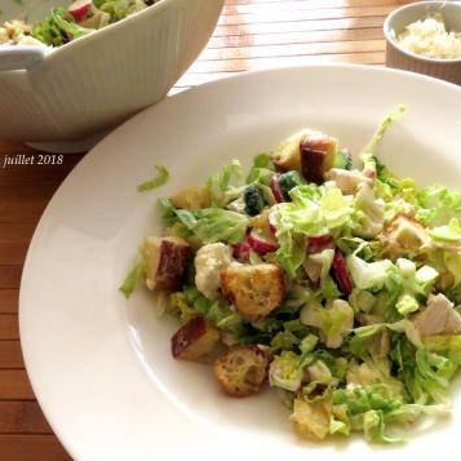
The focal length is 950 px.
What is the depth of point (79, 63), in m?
0.48
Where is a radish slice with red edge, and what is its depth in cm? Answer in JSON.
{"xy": [341, 274], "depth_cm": 46.0}
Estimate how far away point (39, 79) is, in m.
0.48
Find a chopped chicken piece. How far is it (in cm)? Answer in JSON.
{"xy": [439, 318], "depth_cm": 44.7}
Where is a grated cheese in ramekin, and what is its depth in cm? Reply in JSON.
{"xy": [434, 40], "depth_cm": 56.1}
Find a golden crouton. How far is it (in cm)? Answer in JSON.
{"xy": [253, 288], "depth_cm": 45.0}
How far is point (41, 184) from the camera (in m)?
0.57
